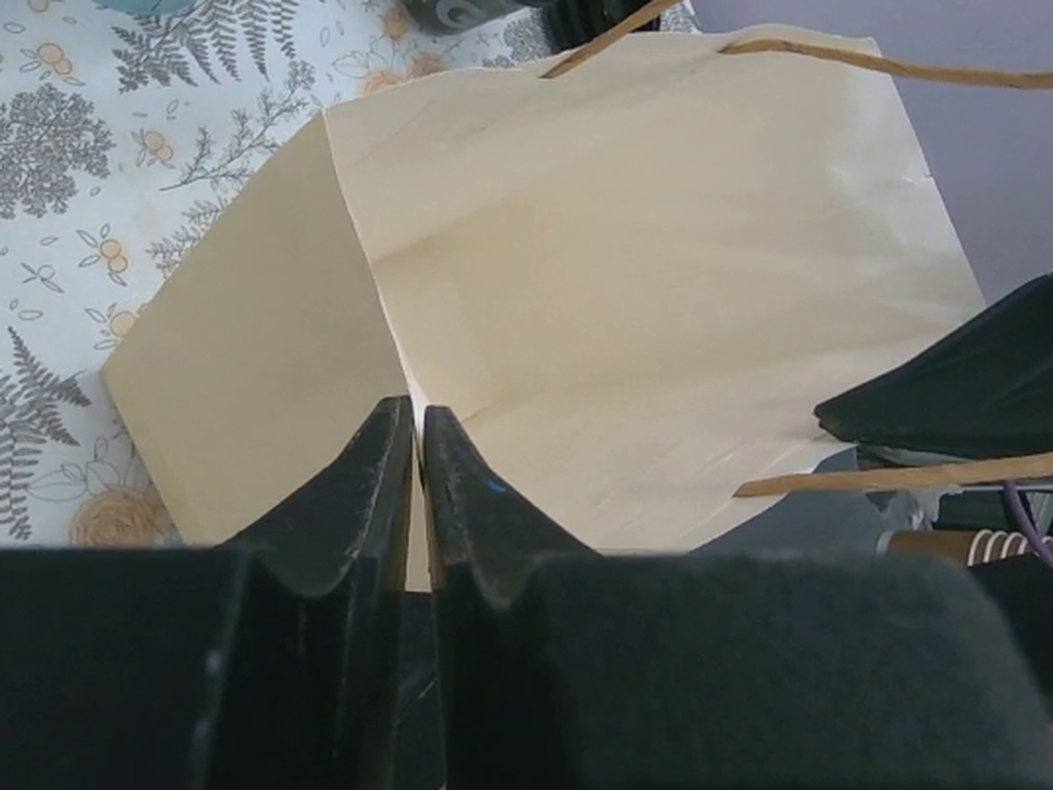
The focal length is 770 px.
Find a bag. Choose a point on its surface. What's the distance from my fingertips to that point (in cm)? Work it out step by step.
Where the fingertips would meet: at (415, 419), depth ~ 14.9 cm
Bag: at (706, 209), depth ~ 31.5 cm
Ahead = object depth - fingertip depth = 31.5 - 14.9 = 16.6 cm
Right of the fingertips ~ 11.7 cm
Down from the fingertips ~ -6.6 cm
Total distance = sqrt(ahead**2 + right**2 + down**2) = sqrt(16.6**2 + 11.7**2 + (-6.6)**2) = 21.4 cm
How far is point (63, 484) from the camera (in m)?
0.351
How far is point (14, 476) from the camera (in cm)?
33.9
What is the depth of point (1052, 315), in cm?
20.7
